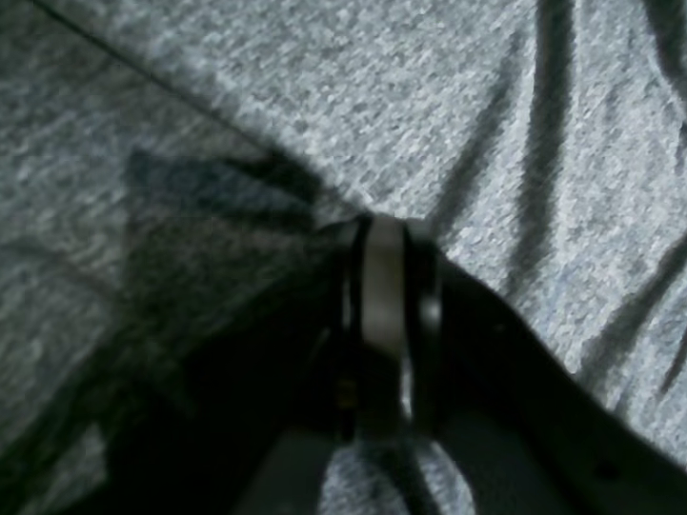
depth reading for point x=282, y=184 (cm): 13.7
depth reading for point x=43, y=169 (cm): 11.6
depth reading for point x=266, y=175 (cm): 13.5
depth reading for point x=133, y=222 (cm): 12.2
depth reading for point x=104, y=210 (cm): 12.0
